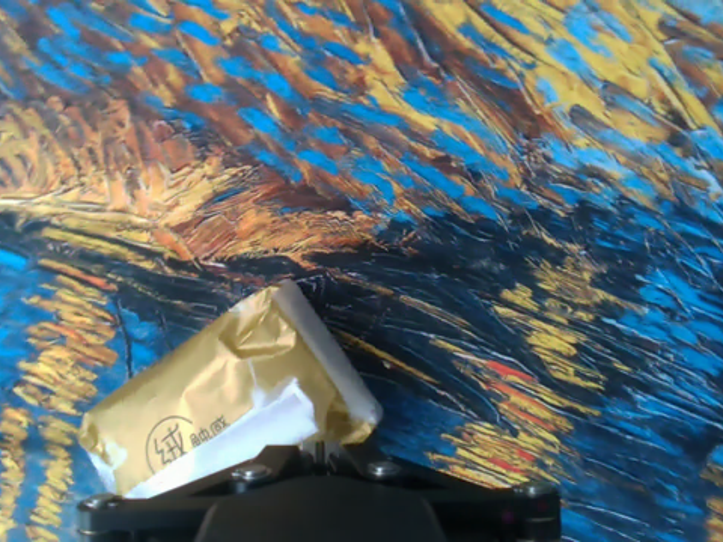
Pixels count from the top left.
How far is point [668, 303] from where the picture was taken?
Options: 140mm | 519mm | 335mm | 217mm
335mm
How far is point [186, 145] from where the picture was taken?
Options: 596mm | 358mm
358mm
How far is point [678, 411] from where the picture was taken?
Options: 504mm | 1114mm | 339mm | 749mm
339mm
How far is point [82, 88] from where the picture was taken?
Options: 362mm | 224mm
362mm
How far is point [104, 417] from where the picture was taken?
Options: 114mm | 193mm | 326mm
326mm
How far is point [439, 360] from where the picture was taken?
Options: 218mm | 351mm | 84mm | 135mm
351mm
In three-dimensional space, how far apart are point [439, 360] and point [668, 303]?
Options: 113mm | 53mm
113mm
